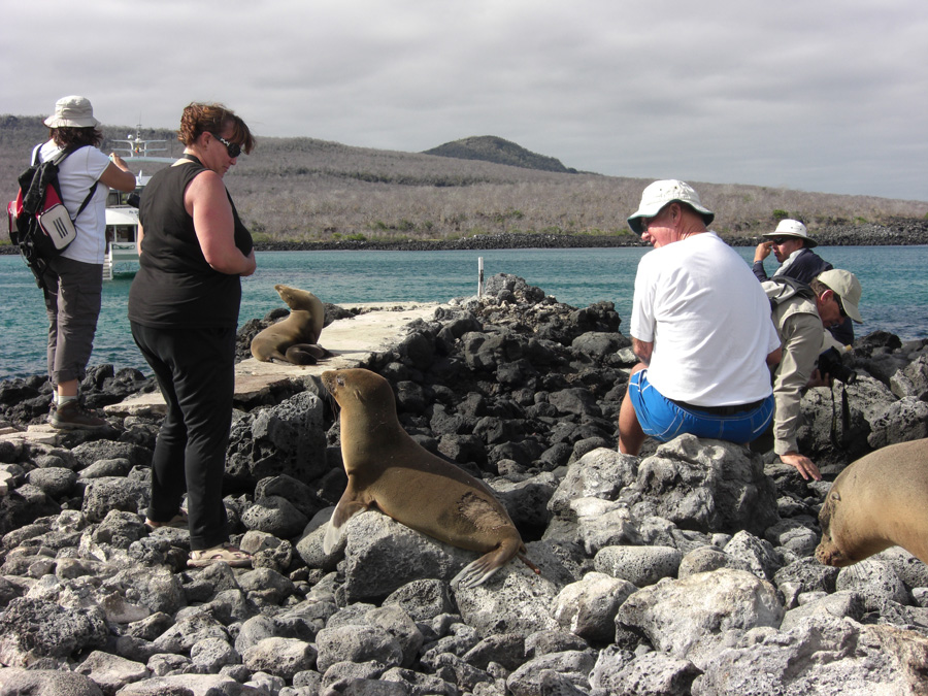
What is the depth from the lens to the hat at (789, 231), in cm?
670.0
